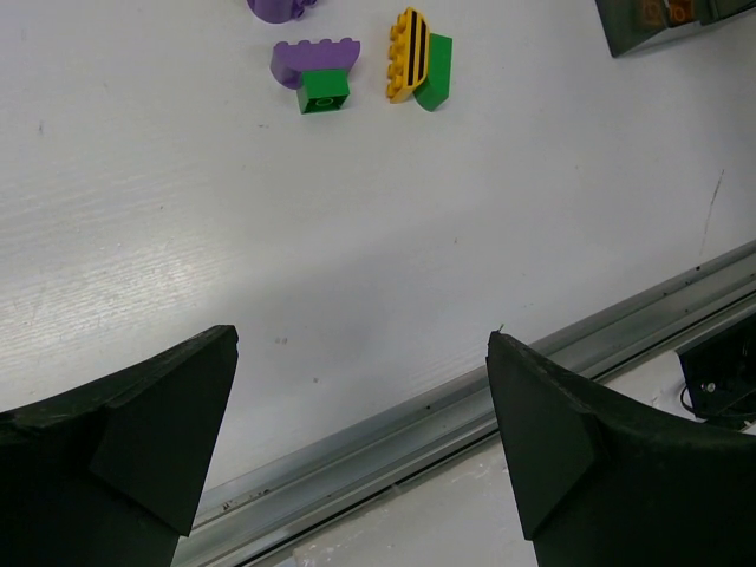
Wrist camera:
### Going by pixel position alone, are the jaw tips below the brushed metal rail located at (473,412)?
no

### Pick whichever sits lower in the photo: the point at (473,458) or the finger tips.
the point at (473,458)

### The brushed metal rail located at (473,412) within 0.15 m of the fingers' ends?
no

